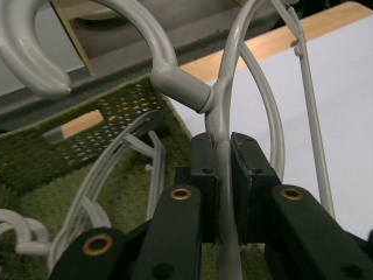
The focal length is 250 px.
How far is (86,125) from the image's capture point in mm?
470

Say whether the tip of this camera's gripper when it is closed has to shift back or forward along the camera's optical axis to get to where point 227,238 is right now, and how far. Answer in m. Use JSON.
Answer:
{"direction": "back", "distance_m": 0.028}

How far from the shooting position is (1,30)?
0.103 metres

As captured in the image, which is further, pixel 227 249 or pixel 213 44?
pixel 213 44

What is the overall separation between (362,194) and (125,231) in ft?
1.081

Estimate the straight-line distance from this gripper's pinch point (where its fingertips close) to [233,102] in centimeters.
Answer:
36.4

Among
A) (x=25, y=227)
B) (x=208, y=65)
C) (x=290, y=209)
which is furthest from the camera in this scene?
(x=208, y=65)

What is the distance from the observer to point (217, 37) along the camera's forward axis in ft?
5.142

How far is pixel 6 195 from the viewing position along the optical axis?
1.159 ft

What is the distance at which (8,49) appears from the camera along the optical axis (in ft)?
0.335

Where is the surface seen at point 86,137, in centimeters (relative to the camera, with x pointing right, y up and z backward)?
(-14.8, 0.4, -38.0)

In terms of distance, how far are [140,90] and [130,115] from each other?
4.9 cm

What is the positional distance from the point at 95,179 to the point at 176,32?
149.9 cm

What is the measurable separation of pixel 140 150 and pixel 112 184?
66mm

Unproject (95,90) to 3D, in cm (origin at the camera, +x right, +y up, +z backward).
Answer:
(-49.3, 27.1, -139.3)

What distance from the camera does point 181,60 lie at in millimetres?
1475

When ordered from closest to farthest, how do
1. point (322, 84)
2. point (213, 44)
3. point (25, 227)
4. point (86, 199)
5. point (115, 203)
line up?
point (25, 227), point (86, 199), point (115, 203), point (322, 84), point (213, 44)

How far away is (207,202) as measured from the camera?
3.02 inches

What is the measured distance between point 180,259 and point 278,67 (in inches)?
20.58

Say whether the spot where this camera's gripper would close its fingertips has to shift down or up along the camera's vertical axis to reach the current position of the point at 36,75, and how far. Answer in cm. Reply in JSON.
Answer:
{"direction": "up", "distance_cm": 3.2}

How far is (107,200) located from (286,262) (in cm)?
34.0

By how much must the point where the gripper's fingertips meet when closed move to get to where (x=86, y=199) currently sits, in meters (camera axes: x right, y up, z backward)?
(-0.138, -0.066, -0.204)

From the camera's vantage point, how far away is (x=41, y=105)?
137.3cm

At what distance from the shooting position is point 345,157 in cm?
37.6

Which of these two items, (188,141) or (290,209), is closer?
(290,209)

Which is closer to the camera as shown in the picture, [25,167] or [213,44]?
[25,167]

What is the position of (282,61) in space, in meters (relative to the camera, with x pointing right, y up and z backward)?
(0.199, 0.163, -0.514)
